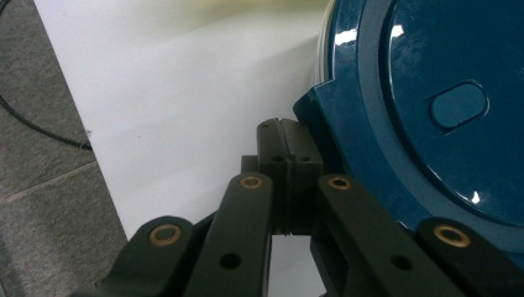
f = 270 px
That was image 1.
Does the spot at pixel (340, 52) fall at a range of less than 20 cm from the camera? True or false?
True.
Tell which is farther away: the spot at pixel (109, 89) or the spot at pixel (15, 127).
The spot at pixel (15, 127).
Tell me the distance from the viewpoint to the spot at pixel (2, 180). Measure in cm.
70 cm.
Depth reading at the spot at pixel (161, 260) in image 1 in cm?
5 cm.
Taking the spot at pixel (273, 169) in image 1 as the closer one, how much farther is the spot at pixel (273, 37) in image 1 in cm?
7 cm.
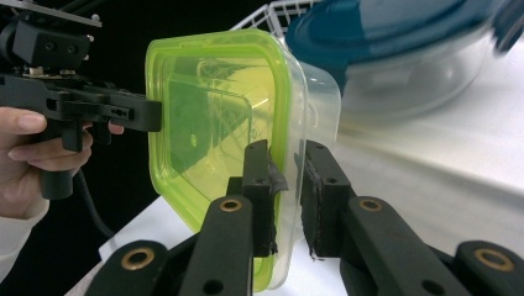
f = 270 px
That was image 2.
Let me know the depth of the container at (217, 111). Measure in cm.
18 cm.
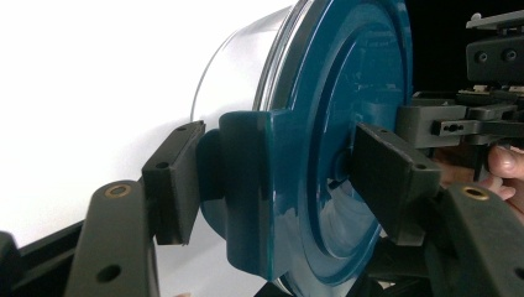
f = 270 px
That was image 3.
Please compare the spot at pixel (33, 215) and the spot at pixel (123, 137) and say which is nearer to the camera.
The spot at pixel (33, 215).
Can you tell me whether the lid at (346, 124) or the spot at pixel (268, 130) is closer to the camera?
The spot at pixel (268, 130).
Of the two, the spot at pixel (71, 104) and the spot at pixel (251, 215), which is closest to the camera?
The spot at pixel (251, 215).
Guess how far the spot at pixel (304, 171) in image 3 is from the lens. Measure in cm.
9 cm.
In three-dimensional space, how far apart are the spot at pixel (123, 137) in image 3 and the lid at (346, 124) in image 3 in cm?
12 cm.
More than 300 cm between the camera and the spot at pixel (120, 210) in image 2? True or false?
False.
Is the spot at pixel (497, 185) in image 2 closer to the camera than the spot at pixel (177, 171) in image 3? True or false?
False.
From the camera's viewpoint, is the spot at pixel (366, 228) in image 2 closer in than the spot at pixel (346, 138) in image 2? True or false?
True.
